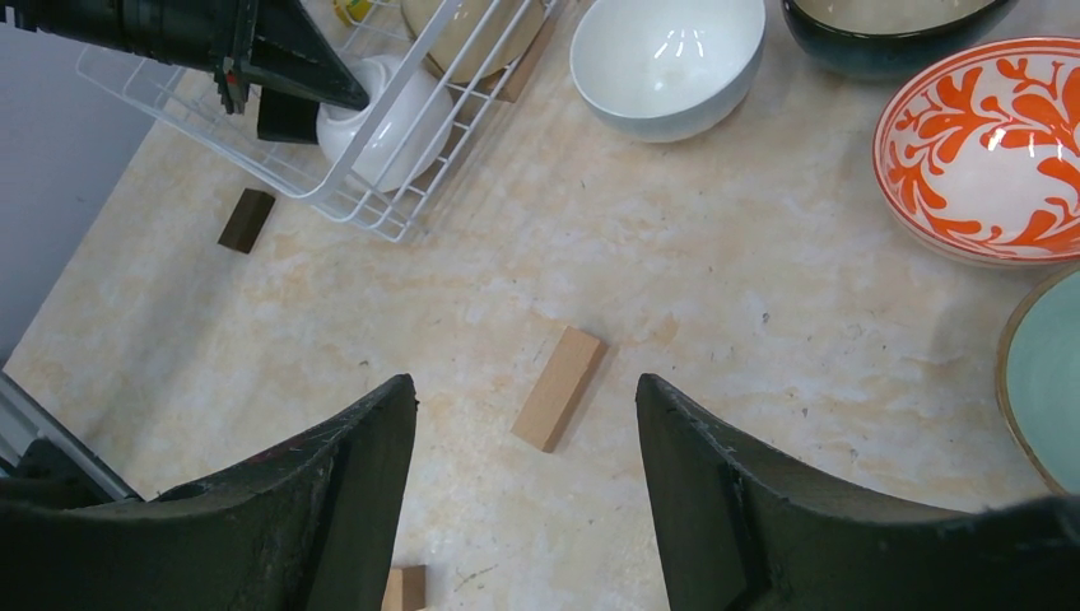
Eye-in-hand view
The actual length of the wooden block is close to 0.07 meters.
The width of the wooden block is 0.03 meters.
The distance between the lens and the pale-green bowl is 0.23 meters.
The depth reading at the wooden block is 0.33 meters.
